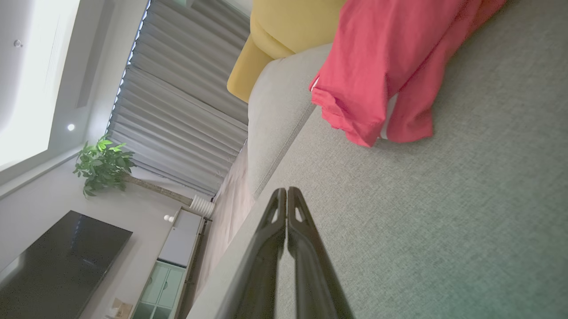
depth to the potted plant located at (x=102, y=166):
2.8 m
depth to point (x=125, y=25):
2.9 m
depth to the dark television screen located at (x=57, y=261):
1.9 m
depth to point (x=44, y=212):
2.3 m
